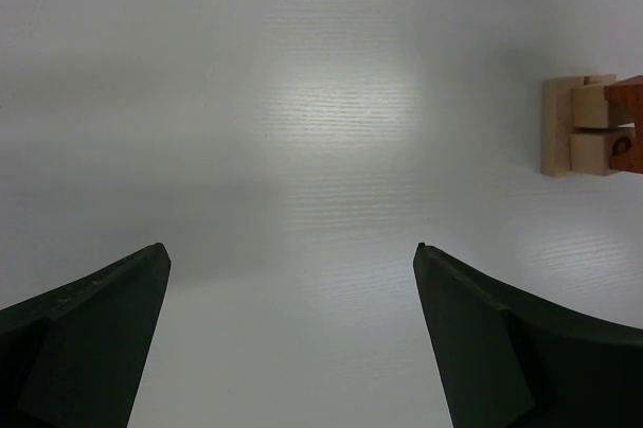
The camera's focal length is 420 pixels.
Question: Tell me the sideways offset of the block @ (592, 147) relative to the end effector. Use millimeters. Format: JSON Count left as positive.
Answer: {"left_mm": -214}

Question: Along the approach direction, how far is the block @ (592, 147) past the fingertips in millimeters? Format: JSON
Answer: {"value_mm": 138}

